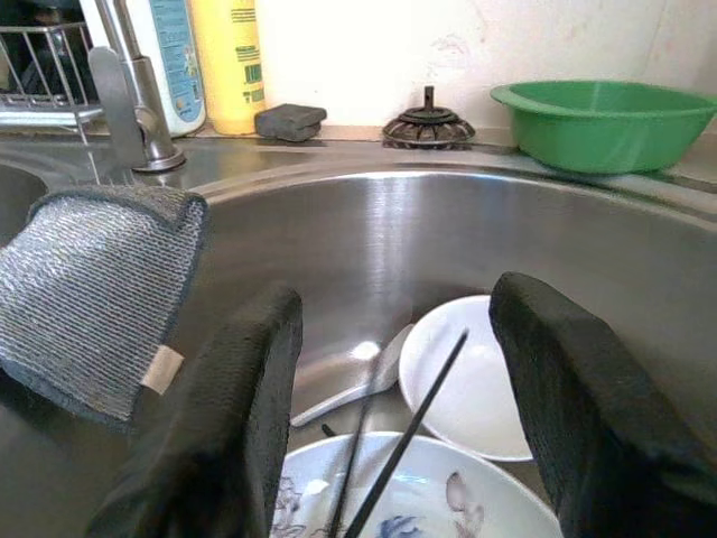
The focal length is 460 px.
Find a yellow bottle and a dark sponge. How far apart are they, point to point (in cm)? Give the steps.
Yellow bottle: at (230, 62), depth ~ 35.9 cm
Dark sponge: at (289, 120), depth ~ 37.9 cm
Offset in the image plane ~ 6.0 cm
Depth offset = 37.9 - 35.9 = 2.0 cm
Distance = sqrt(offset in the image plane**2 + depth offset**2) = sqrt(6.0**2 + 2.0**2) = 6.3 cm
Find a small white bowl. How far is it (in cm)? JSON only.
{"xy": [465, 387], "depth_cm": 32.2}
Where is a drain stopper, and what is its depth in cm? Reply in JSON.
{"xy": [428, 123], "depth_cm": 36.6}
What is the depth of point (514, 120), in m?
0.33
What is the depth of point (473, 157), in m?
0.35
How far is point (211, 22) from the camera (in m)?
0.34
